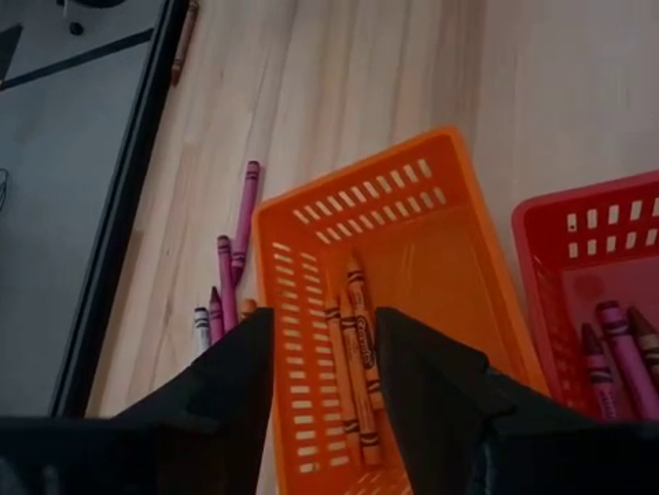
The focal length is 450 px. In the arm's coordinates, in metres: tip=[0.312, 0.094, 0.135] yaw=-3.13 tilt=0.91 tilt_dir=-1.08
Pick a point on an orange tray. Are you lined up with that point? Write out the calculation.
Orange tray: at (394, 211)
Spot straight below the gripper: (457, 389)
Offset right in the image: about -0.014 m
Offset up in the image: about 0.091 m
Image right, in the arm's axes = (cos(yaw), sin(yaw)) = (cos(-3.13), sin(-3.13)) = (-1.000, -0.012)
Image up, in the arm's axes = (-sin(yaw), cos(yaw)) = (0.012, -1.000)
Move = offset right * image right + offset up * image up = -0.014 * (-1.000, -0.012) + 0.091 * (0.012, -1.000) = (0.015, -0.091) m
Target = tip + move = (0.312, 0.094) + (0.015, -0.091) = (0.327, 0.003) m
Distance to move = sqrt(0.015^2 + (-0.091)^2) = 0.092 m
Lined up (within 0.02 m)? 0.092 >= 0.02, so no
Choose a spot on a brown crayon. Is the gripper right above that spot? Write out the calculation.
Brown crayon: at (354, 272)
Spot straight below the gripper: (457, 389)
Offset right in the image: about -0.044 m
Offset up in the image: about 0.067 m
Image right, in the arm's axes = (cos(yaw), sin(yaw)) = (cos(-3.13), sin(-3.13)) = (-1.000, -0.012)
Image up, in the arm's axes = (-sin(yaw), cos(yaw)) = (0.012, -1.000)
Move = offset right * image right + offset up * image up = -0.044 * (-1.000, -0.012) + 0.067 * (0.012, -1.000) = (0.045, -0.066) m
Target = tip + move = (0.312, 0.094) + (0.045, -0.066) = (0.357, 0.028) m
Distance to move = sqrt(0.045^2 + (-0.066)^2) = 0.080 m
Lined up (within 0.02 m)? 0.080 >= 0.02, so no
